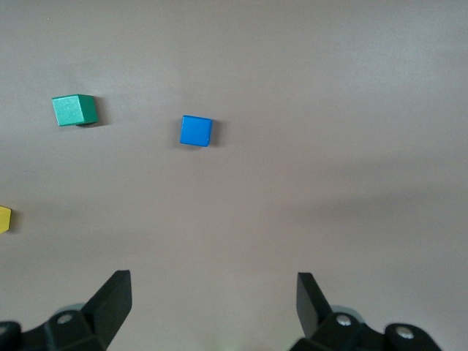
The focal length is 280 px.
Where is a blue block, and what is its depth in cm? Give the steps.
Location: (195, 131)
Edge pixels: (181, 129), (210, 133)
Span in pixels = sqrt((210 - 181)**2 + (133 - 129)**2) = 29 px
Real span ~ 5.2 cm
Distance = focal length * real span / span in pixels = 280 * 5.2 / 29 = 50.2 cm
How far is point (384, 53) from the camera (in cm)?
51.3
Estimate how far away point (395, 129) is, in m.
0.541
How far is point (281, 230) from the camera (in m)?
0.585
